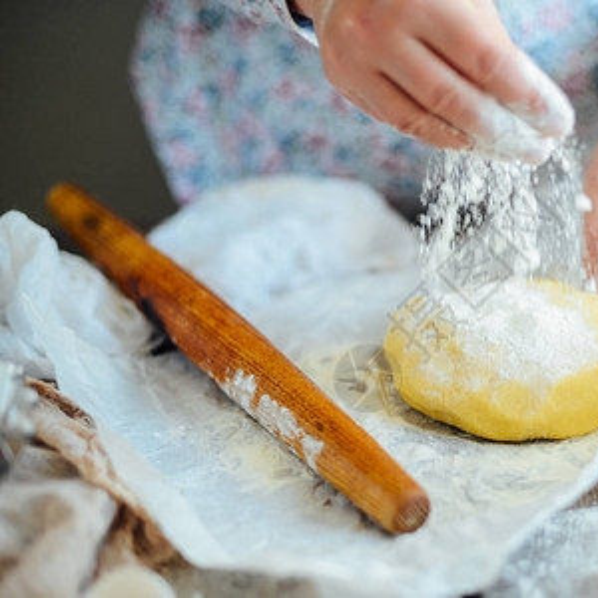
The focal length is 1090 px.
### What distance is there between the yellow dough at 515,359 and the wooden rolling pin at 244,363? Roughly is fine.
About 148 millimeters apart.

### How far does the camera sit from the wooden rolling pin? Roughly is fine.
The wooden rolling pin sits about 595 millimeters away.

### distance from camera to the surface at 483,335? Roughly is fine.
Somewhere near 605 millimeters.

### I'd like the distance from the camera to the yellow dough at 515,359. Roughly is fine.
Around 595 millimeters.

